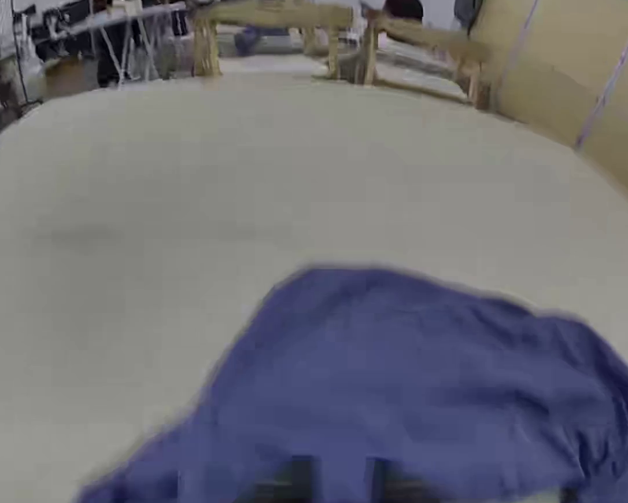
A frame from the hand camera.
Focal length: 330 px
- pixel (446, 282) depth (from camera) (inches): 13
- depth of pixel (572, 66) (inches): 53
- estimated 3D distance, pixel (339, 415) to pixel (263, 199) (inches): 11
- distance from pixel (446, 282) to pixel (436, 37) (inches): 47
- pixel (436, 37)-pixel (339, 415) closer to camera: pixel (339, 415)
- pixel (260, 153) observed depth (inches): 19
- d(pixel (572, 66), pixel (169, 201)) (inches): 86
